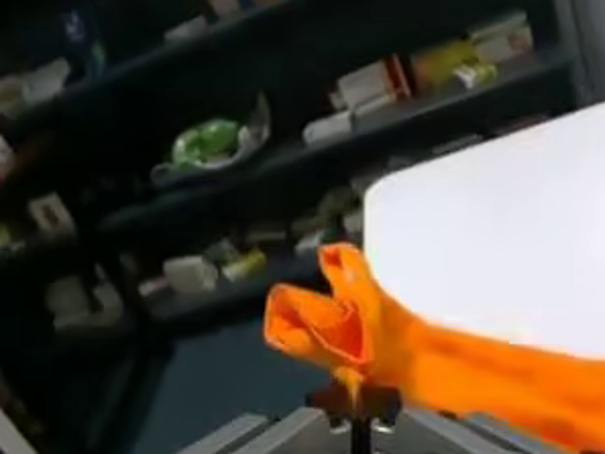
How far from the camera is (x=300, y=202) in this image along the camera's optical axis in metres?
2.062

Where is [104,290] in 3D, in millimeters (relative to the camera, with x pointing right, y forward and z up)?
(-650, 2222, -208)

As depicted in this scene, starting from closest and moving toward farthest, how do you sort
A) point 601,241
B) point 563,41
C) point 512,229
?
point 601,241 → point 512,229 → point 563,41

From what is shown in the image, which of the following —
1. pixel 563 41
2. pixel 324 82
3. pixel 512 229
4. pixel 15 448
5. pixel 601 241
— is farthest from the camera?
pixel 324 82

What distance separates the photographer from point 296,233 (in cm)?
206.4

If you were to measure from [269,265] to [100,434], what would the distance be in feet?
2.194

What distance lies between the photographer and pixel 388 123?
1710 millimetres

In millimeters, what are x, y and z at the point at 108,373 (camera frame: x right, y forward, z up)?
(-599, 2082, -454)

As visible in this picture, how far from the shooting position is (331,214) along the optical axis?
2016 mm

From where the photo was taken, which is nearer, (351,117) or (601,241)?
(601,241)

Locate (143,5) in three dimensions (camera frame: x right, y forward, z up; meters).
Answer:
(-0.443, 1.894, 0.619)

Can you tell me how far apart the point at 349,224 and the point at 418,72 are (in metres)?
0.474

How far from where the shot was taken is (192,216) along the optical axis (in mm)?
2110

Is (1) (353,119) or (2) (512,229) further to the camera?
(1) (353,119)

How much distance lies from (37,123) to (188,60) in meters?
0.511

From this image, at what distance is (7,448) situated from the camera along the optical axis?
15.00 inches

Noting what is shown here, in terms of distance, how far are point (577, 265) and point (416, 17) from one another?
1526 mm

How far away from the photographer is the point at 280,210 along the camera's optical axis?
2081 mm

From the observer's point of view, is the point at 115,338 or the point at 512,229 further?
the point at 115,338

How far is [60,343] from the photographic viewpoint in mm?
2166

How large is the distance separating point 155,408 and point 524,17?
145.0 centimetres

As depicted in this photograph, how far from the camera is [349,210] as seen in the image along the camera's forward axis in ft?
6.574

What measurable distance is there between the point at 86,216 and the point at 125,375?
0.509m
